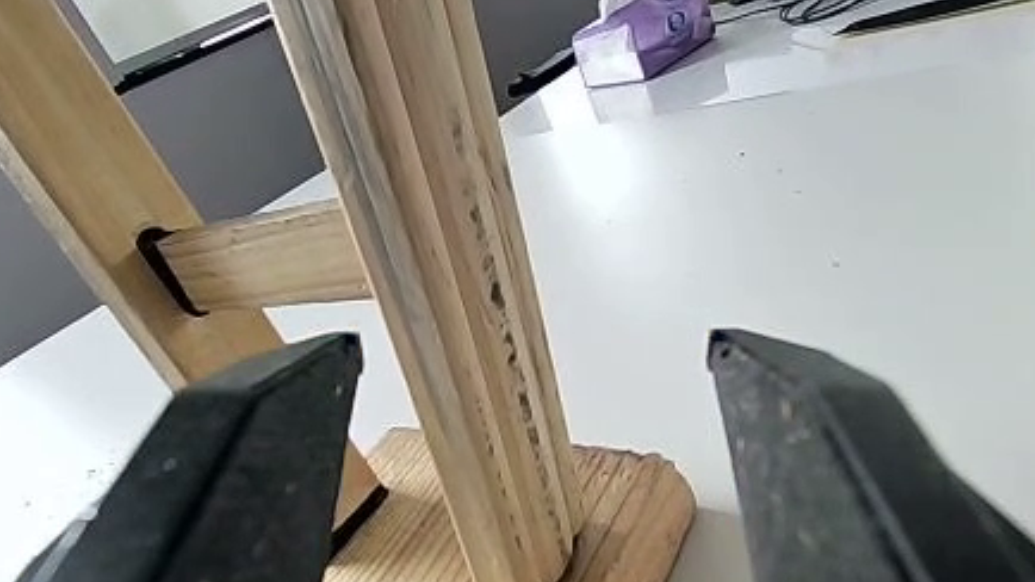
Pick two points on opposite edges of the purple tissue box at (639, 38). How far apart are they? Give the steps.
Real size ≈ 14.6 cm
Opposite edges: (581, 68), (709, 4)
Size in pixels = √((709 − 581)² + (68 − 4)²) = 143 px
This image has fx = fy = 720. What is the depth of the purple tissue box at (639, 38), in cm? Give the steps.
Depth = focal length × real size / size in pixels = 720 × 14.6 / 143 = 73.5 cm
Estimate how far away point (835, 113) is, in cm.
46.6
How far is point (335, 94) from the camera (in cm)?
12.5
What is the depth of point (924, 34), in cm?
52.8
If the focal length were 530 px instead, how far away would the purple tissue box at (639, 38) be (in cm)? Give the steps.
Depth = focal length × real size / size in pixels = 530 × 14.6 / 143 = 54.1 cm
